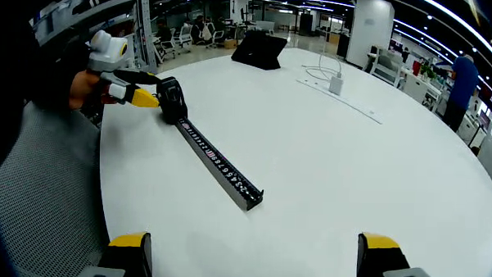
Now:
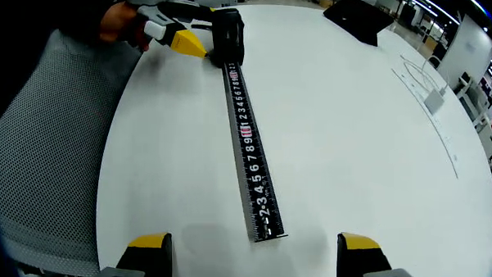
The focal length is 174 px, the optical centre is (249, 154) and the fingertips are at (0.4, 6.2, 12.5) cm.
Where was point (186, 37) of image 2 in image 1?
[143, 93]
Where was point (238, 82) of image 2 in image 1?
[191, 129]
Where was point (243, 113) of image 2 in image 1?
[203, 145]
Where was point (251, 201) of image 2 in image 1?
[236, 190]
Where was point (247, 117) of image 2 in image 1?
[207, 146]
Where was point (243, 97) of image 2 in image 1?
[199, 136]
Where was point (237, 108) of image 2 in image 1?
[199, 144]
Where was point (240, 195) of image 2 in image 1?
[227, 194]
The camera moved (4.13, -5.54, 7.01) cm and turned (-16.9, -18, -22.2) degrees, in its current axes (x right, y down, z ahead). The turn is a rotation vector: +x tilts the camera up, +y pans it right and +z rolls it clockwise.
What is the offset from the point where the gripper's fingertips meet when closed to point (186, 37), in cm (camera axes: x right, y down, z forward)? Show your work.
Same point in image 1: (143, 93)
Lens distortion: large, but it has little effect on this depth
With the camera's turn undone = (143, 93) rotated by (16.9, 18, 22.2) degrees = (236, 9)
Disparity in x = 236 - 186 = 50 px
Pixels from centre = 236 - 249 = -13 px
Depth = (focal length × move right - pixels from centre × move ahead) / disparity = (174 × 4.13 - (-13) × 7.01) / 50 = (718.62 - (-91.13)) / 50 = 809.75 / 50 = 16.2 cm
Right of the camera ≈ -7.5 cm
Down from the camera ≈ -13.9 cm
Offset = (right, down, depth) - fingertips = (-7.5, -13.9, 16.2) - (0.4, 6.2, 12.5) = (-7.9, -20.1, 3.7) cm
Would closing now pinch that exact spot? no
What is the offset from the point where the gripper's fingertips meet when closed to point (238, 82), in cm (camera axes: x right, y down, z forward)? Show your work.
Same point in image 1: (191, 129)
Lens distortion: too large to triangulate
Estimated depth ≈ 20.9 cm
Right of the camera ≈ -1.4 cm
Down from the camera ≈ -9.3 cm
Offset = (right, down, depth) - fingertips = (-1.4, -9.3, 20.9) - (0.4, 6.2, 12.5) = (-1.8, -15.5, 8.4) cm
Would closing now pinch that exact spot? no
